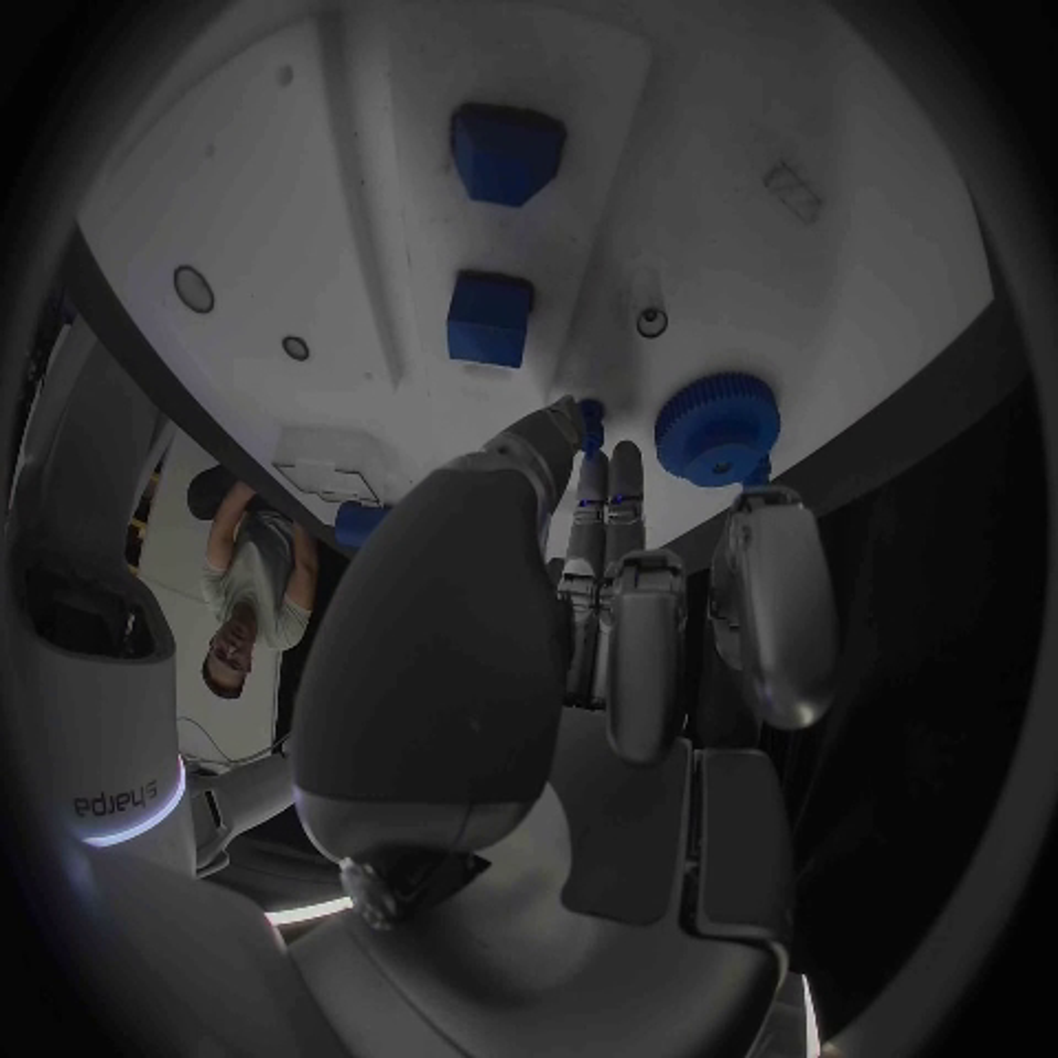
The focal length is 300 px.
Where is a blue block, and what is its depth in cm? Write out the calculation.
Location: (486, 314)
Edges: (482, 363), (495, 276)
Span in the image = √((495 - 482)² + (363 - 276)²) = 88 px
True span ≈ 2.2 cm
Depth = focal length × true span / span in the image = 300 × 2.2 / 88 = 7.5 cm
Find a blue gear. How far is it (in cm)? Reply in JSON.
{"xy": [717, 430], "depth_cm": 11.0}
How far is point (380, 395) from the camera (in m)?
0.128
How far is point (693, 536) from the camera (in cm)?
27.2
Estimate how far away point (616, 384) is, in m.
0.118
